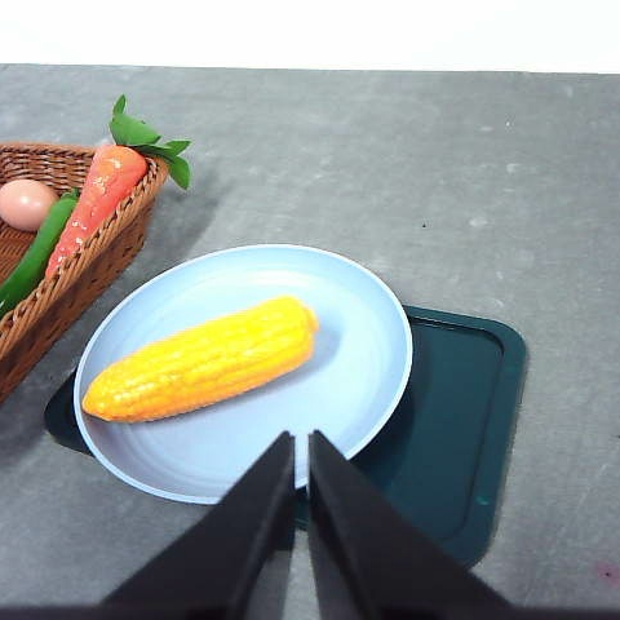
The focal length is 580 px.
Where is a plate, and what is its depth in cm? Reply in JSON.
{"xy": [189, 457], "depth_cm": 32.2}
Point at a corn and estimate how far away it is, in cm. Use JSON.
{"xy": [238, 351], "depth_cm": 31.8}
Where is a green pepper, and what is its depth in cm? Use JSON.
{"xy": [27, 271], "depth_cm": 43.0}
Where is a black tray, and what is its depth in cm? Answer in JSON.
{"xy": [435, 459], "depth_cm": 30.7}
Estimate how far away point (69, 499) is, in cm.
32.3
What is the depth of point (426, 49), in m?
0.649
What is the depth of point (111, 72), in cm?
78.3
